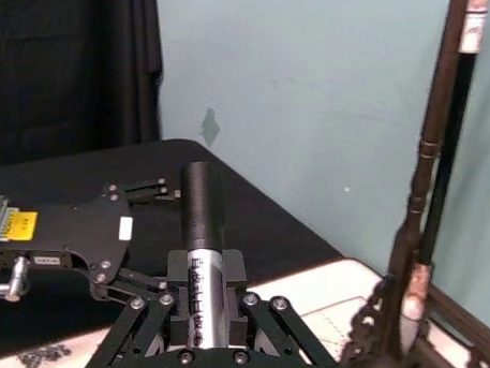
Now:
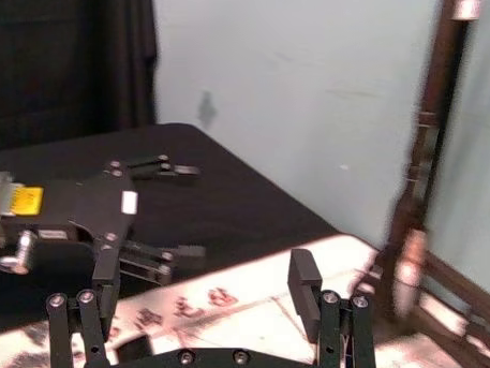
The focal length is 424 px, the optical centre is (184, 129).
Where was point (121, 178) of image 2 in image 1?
[118, 203]
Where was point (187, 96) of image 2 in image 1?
[190, 111]
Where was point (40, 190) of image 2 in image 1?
[35, 215]
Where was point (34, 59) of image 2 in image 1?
[38, 74]
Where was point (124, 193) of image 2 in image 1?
[121, 219]
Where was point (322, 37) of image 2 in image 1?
[325, 57]
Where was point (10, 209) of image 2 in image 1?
[4, 235]
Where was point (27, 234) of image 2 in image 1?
[20, 260]
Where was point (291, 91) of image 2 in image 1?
[293, 111]
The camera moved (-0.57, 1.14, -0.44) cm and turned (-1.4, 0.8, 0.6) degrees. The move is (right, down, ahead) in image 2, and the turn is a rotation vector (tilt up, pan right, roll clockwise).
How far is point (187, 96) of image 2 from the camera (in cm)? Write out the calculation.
In image 1: (190, 111)
Lens distortion: small
With the camera's turn undone = (190, 111) rotated by (1.4, -0.8, -0.6) degrees = (184, 101)
Parallax in y = 101 - 96 = 5 px, too small to triangulate
Estimated depth: about 91.7 cm
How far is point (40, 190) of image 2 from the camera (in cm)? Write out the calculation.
In image 1: (35, 215)
Lens distortion: small
With the camera's turn undone = (35, 215) rotated by (1.4, -0.8, -0.6) degrees = (30, 206)
Parallax in y = 206 - 190 = 16 px
Pixels from centre = 206 - 129 = 77 px
Depth = (focal length * move down - pixels from centre * move ahead) / parallax = (424 * 1.14 - 77 * (-0.44)) / 16 = (483.36 - (-33.88)) / 16 = 517.24 / 16 = 32.3 cm
